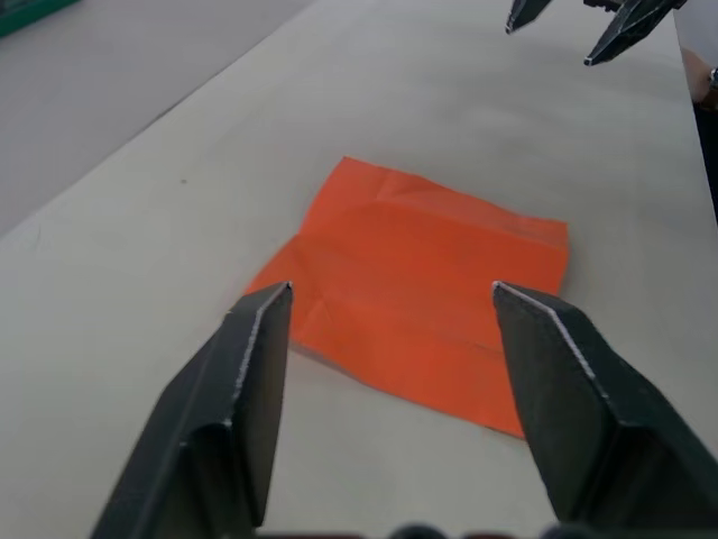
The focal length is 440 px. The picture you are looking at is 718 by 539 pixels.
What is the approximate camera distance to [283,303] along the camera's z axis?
0.088 metres

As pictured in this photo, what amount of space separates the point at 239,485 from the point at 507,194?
10.93 inches

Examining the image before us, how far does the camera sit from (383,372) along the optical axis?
0.675 ft

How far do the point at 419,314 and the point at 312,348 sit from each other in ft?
0.188

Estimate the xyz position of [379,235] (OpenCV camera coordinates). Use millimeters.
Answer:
(12, -20, 267)

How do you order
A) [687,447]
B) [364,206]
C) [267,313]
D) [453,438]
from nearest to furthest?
[687,447], [267,313], [453,438], [364,206]

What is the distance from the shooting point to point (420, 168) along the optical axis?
316 mm

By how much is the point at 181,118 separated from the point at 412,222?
22.1 centimetres

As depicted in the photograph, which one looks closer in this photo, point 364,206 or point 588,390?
point 588,390

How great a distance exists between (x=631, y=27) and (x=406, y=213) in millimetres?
151

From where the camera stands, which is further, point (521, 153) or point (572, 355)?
point (521, 153)

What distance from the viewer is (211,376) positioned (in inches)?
2.48

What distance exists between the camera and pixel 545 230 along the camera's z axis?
26.8cm

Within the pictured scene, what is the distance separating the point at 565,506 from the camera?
2.70 inches

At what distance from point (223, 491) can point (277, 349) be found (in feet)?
0.087

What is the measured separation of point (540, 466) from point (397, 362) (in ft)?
0.438

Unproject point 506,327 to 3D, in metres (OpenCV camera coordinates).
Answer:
(0.031, 0.012, 0.094)

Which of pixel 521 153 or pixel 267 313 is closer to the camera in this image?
pixel 267 313

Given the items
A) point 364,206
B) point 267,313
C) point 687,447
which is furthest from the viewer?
point 364,206

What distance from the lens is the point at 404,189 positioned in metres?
0.290

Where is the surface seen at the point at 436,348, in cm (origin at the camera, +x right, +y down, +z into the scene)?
(3.8, 3.9, 21.5)

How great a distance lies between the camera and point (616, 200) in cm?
30.2

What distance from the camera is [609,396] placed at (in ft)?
0.198
